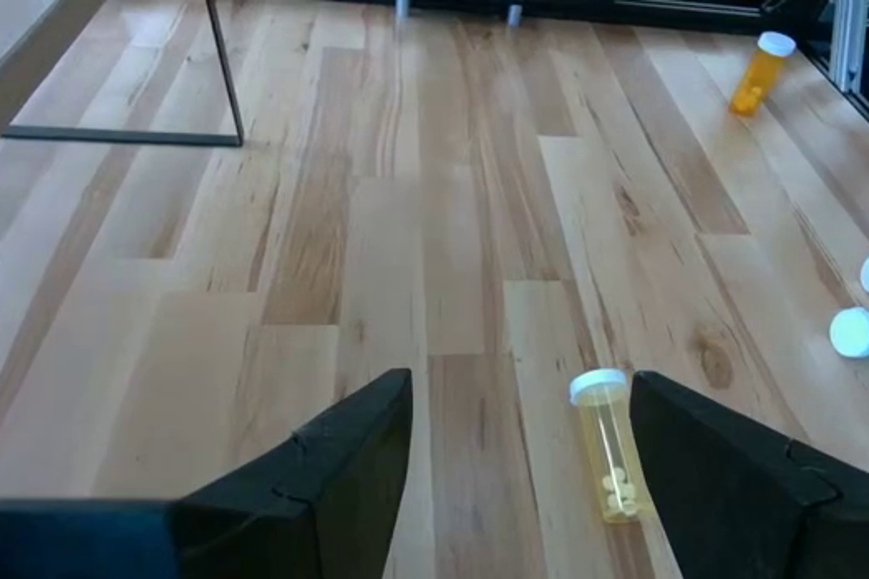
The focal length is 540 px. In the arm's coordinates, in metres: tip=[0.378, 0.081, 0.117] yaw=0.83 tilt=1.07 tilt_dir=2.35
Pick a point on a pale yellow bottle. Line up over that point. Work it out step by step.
Pale yellow bottle: at (609, 447)
Going straight down, the gripper lands at: (477, 572)
Gap right in the image ~ 0.061 m
Gap up in the image ~ 0.055 m
Image right, in the arm's axes = (cos(yaw), sin(yaw)) = (cos(0.83), sin(0.83)) = (0.675, 0.738)
Image up, in the arm's axes = (-sin(yaw), cos(yaw)) = (-0.738, 0.675)
Move = gap right * image right + gap up * image up = 0.061 * (0.675, 0.738) + 0.055 * (-0.738, 0.675) = (0.001, 0.082) m
Goal = tip + move = (0.378, 0.081) + (0.001, 0.082) = (0.379, 0.163) m
Length of the move = sqrt(0.001**2 + 0.082**2) = 0.082 m
Lined up already (within 0.02 m)? 0.082 >= 0.02, so no
